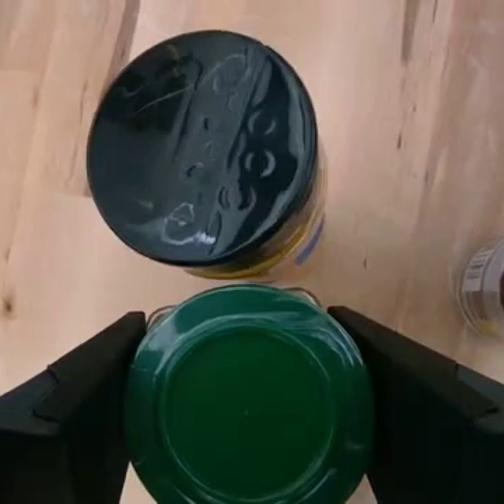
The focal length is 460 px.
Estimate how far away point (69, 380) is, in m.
0.070
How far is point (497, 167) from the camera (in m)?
0.170
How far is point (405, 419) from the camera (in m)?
0.072
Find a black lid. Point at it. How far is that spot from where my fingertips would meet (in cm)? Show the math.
Where the fingertips would meet: at (238, 336), depth ≈ 11.0 cm
Black lid: at (206, 146), depth ≈ 8.3 cm
Ahead = object depth − fingertip depth = 8.3 − 11.0 = -2.7 cm
Right of the fingertips ≈ -0.8 cm
Down from the fingertips ≈ -3.9 cm
Distance = √(ahead² + right² + down²) = √((-2.7)² + (-0.8)² + (-3.9)²) = 4.8 cm
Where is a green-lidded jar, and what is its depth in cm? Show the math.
Location: (249, 396)
Opposite edges: (126, 394), (371, 394)
Size in the image = 371 − 126 = 245 px
Real size ≈ 4.4 cm
Depth = focal length × real size / size in the image = 460 × 4.4 / 245 = 8.3 cm
